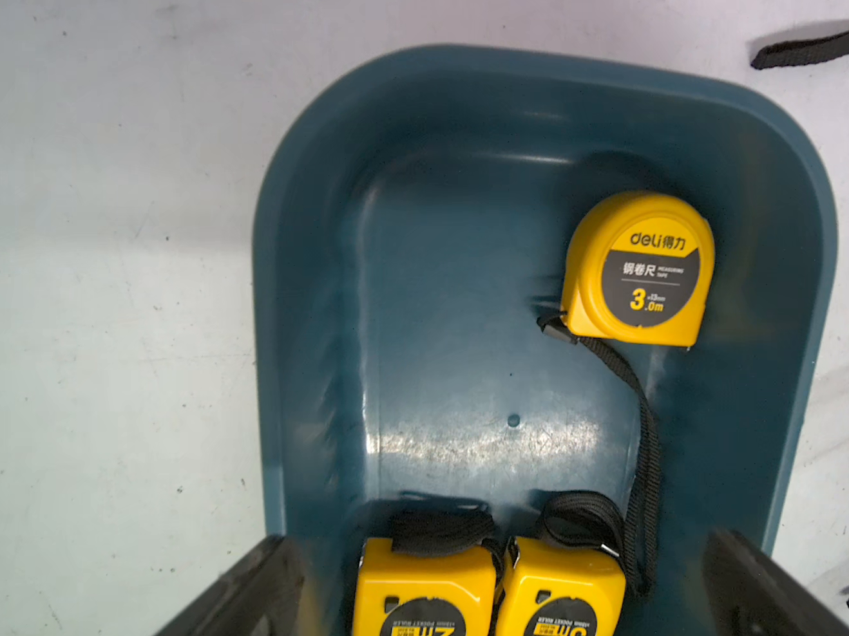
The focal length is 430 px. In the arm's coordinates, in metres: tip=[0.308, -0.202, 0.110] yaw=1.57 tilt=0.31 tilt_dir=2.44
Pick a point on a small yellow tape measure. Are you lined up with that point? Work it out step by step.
Small yellow tape measure: at (642, 243)
Spot straight below the gripper: (441, 379)
Offset right in the image ≈ 0.070 m
Offset up in the image ≈ 0.055 m
Image right, in the arm's axes = (cos(yaw), sin(yaw)) = (cos(1.57), sin(1.57)) = (0.001, 1.000)
Image up, in the arm's axes = (-sin(yaw), cos(yaw)) = (-1.000, 0.001)
Move = offset right × image right + offset up × image up = 0.070 × (0.001, 1.000) + 0.055 × (-1.000, 0.001) = (-0.055, 0.070) m
Target = tip + move = (0.308, -0.202) + (-0.055, 0.070) = (0.253, -0.132) m
Length of the move = √((-0.055)² + 0.070²) = 0.089 m
Lined up (within 0.02 m)? 0.089 ≥ 0.02, so no
